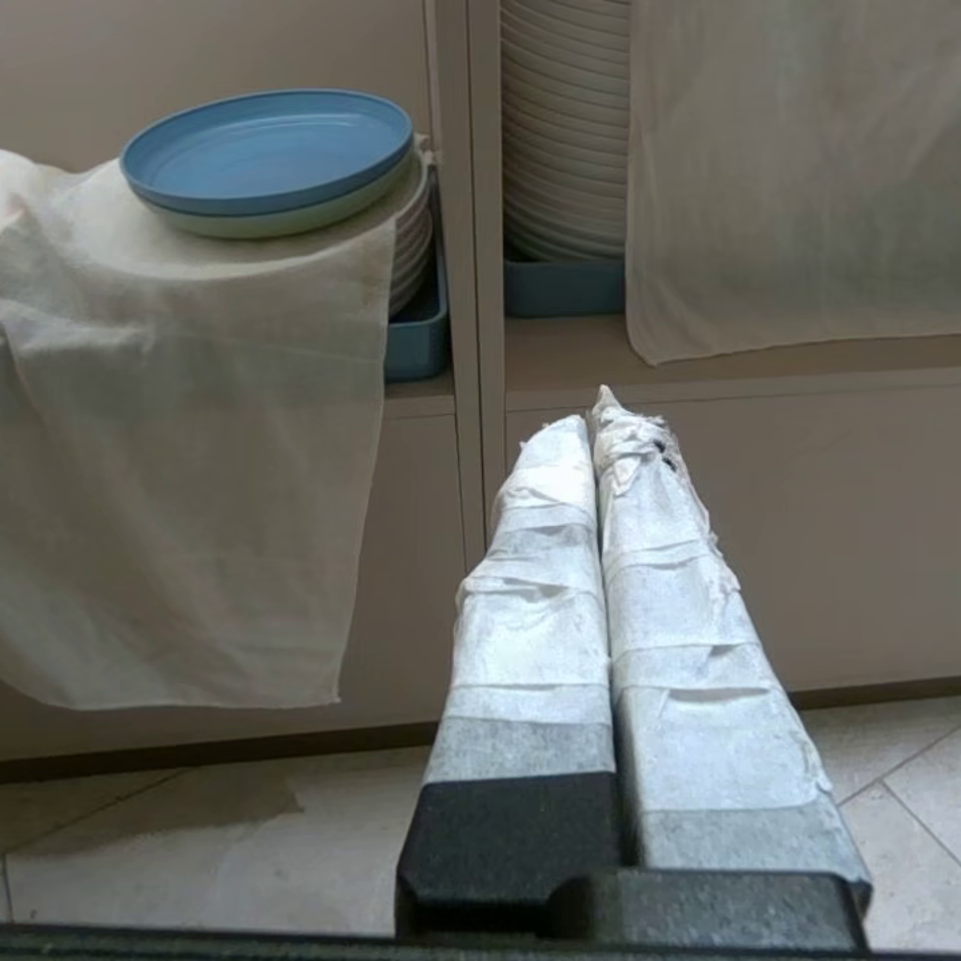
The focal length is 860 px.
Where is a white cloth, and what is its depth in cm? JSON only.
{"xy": [22, 398], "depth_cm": 50.8}
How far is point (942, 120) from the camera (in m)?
0.535
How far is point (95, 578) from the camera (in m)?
0.564
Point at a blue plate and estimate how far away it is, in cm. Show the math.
Location: (266, 151)
Edges: (126, 176), (411, 129)
Span in the image = sqrt((411 - 126)^2 + (176 - 129)^2) = 289 px
Real span ≈ 18.8 cm
Distance = focal length * real span / span in the image = 860 * 18.8 / 289 = 55.9 cm
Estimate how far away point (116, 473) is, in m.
0.530
